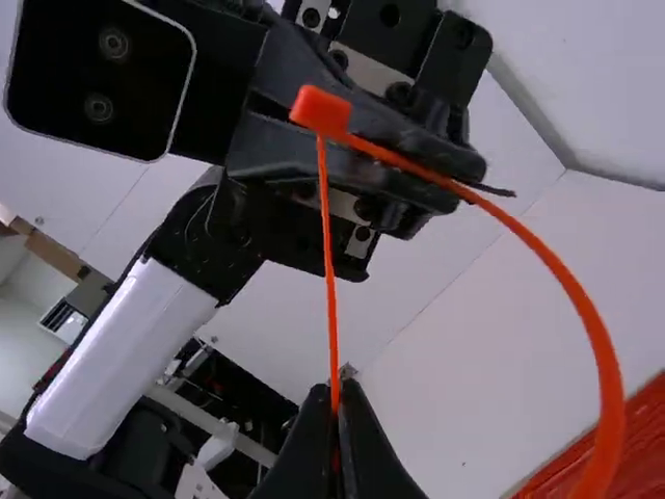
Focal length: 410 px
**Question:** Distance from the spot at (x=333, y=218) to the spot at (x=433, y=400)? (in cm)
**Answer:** Roughly 63.2 centimeters

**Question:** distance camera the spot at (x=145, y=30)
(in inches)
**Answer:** Roughly 4.4 inches

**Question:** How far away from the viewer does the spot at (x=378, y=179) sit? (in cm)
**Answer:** Roughly 6.7 centimeters

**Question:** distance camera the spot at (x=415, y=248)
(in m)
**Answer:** Roughly 0.843 meters

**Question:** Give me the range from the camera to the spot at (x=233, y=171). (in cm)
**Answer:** Roughly 12.1 centimeters

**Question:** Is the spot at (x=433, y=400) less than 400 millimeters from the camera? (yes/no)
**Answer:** No

